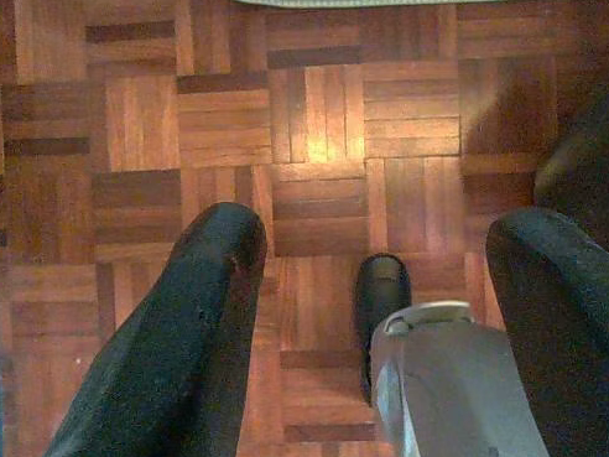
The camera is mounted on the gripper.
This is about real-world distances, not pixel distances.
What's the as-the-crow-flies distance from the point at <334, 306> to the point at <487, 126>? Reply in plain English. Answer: The vector from the point at <334, 306> to the point at <487, 126> has a length of 31.0 centimetres.
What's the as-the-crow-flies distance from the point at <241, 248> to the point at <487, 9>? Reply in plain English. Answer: The vector from the point at <241, 248> to the point at <487, 9> has a length of 65.3 centimetres.
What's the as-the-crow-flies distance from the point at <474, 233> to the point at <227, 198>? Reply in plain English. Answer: The vector from the point at <474, 233> to the point at <227, 198> has a length of 33.0 centimetres.
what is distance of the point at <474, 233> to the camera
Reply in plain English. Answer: In this image, the depth of the point at <474, 233> is roughly 64.6 centimetres.
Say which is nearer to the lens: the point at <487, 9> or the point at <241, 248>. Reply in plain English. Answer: Of the point at <487, 9> and the point at <241, 248>, the lower depth value goes to the point at <241, 248>.
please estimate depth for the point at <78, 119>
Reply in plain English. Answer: In this image, the depth of the point at <78, 119> is roughly 69.4 centimetres.
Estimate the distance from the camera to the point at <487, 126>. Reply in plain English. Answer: Along the camera's viewing axis, the point at <487, 126> is 63.3 centimetres out.
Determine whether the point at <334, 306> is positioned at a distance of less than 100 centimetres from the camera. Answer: yes
